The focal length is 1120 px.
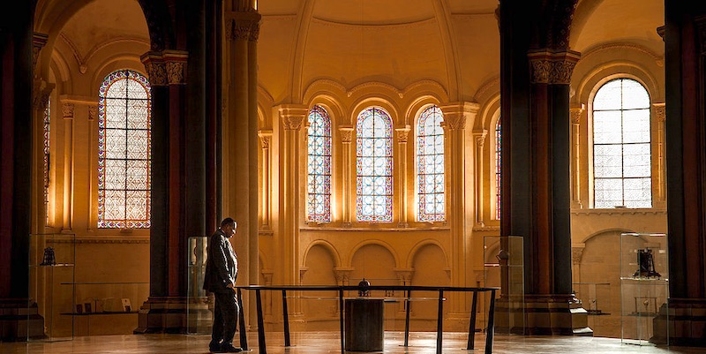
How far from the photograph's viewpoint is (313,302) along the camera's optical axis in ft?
98.4

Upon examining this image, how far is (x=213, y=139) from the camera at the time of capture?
19203 mm

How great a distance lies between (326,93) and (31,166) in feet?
47.3

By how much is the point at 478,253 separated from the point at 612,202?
145 inches

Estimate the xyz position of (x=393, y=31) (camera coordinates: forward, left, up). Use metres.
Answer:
(30.53, -1.10, 3.97)

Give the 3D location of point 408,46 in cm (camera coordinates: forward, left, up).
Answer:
(3050, -150, 356)

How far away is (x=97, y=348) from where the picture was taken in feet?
49.2

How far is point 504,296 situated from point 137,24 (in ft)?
45.7

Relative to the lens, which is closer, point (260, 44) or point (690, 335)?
point (690, 335)

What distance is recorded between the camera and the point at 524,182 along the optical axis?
18.8 m

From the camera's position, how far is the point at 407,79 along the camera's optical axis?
3084 cm

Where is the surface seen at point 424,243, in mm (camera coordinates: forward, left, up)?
(30344, -1926, -1794)

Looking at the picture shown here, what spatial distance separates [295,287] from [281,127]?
54.2 ft

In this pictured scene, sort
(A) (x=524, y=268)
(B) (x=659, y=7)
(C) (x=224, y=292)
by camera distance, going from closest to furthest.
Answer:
(C) (x=224, y=292) → (A) (x=524, y=268) → (B) (x=659, y=7)

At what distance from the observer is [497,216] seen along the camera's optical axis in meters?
29.8

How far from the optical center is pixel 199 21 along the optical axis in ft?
62.7

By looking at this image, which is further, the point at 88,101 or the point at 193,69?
the point at 88,101

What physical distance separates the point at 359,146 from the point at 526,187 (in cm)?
1293

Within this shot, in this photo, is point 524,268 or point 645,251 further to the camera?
point 524,268

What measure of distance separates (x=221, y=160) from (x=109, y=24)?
9.93 metres

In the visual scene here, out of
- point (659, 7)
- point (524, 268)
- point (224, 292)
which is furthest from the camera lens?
point (659, 7)

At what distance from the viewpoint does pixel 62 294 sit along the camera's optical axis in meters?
18.3

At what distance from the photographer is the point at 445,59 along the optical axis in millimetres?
29594
